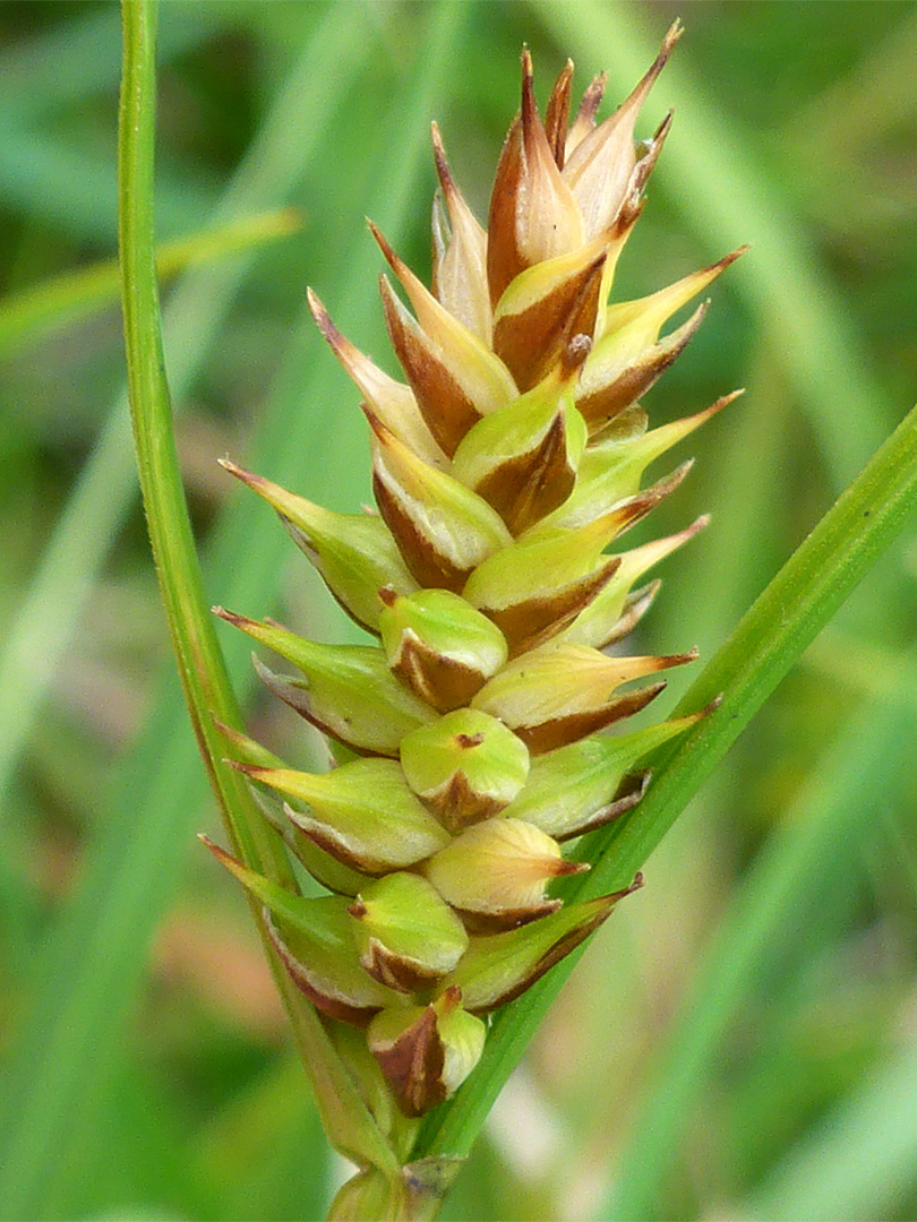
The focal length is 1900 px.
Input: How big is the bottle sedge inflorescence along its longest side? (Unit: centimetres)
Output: 1.9 cm
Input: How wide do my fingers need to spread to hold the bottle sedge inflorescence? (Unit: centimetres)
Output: 0.9 cm
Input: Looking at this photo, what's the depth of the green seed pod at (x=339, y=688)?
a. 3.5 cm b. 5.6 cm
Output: a
